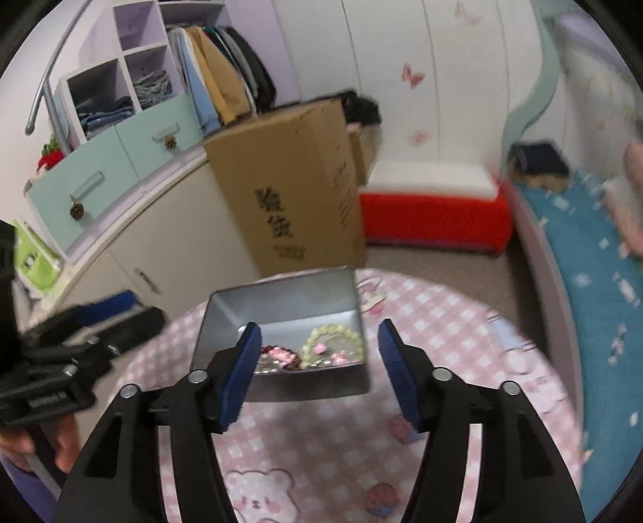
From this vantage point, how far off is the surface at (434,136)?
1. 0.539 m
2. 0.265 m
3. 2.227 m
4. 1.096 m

4.

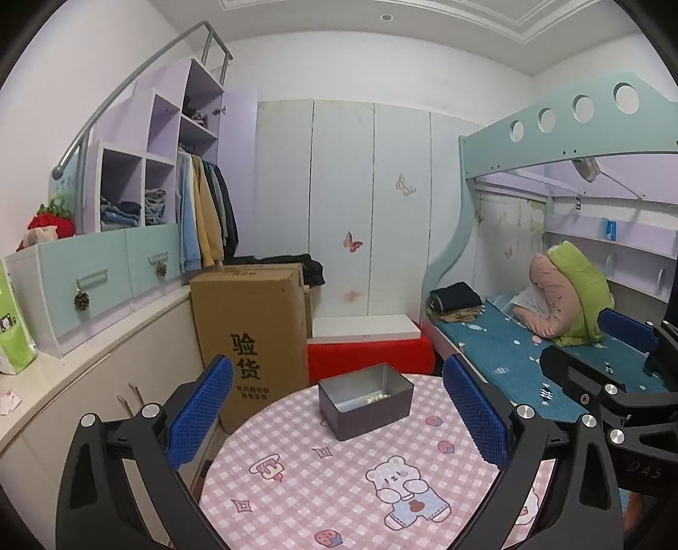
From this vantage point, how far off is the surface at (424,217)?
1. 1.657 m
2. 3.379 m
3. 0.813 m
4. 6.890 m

1.

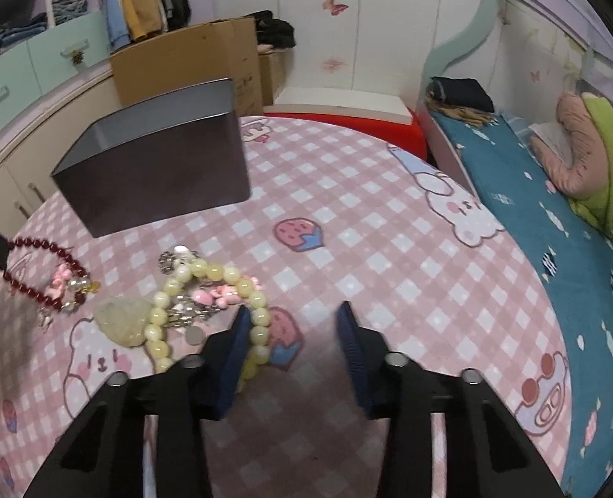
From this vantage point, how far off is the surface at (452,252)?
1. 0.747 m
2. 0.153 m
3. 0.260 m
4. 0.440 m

2.

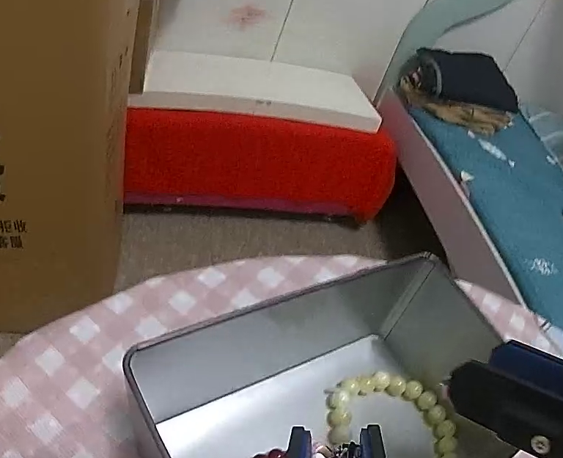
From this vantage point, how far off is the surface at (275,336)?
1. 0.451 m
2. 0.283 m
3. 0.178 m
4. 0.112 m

3.

